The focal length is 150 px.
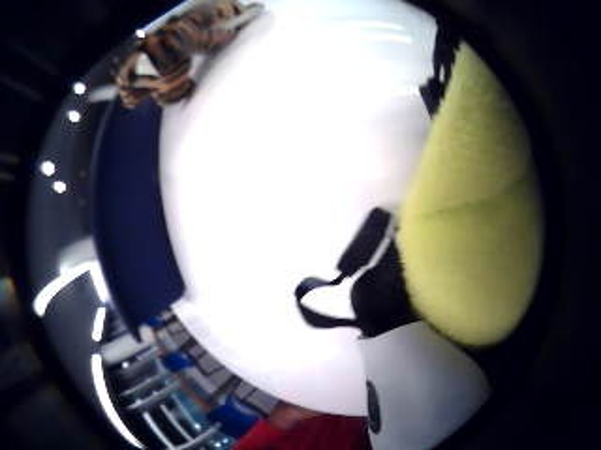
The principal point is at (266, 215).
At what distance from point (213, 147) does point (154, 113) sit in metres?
0.16

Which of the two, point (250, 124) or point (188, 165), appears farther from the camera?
point (188, 165)

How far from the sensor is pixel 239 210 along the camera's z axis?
90 mm

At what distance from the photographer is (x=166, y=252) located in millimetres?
154

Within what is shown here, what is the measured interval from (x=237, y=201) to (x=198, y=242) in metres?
0.07

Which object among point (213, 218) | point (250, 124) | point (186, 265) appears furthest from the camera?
point (186, 265)

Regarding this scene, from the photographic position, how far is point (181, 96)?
10.1 centimetres

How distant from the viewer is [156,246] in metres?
0.14

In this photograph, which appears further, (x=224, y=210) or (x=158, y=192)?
(x=158, y=192)

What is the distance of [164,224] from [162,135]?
0.11 metres

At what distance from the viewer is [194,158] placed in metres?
0.11

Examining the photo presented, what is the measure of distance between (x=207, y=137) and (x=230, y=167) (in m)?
0.04

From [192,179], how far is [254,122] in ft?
0.24

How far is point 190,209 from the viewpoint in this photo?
0.12 metres

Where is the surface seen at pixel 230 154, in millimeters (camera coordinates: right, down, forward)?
(-23, -39, 87)

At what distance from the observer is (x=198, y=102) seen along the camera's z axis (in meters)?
0.10

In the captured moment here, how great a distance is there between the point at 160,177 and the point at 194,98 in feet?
0.35

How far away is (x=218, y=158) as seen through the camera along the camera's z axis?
93 mm

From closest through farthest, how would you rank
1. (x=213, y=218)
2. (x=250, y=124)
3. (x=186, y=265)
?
(x=250, y=124), (x=213, y=218), (x=186, y=265)

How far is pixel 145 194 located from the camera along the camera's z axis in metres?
0.14

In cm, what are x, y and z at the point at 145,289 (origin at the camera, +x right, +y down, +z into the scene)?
(-13.7, 8.4, 12.1)

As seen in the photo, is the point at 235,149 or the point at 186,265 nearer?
the point at 235,149

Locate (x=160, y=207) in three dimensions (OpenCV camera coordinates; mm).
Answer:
(-133, -11, 157)
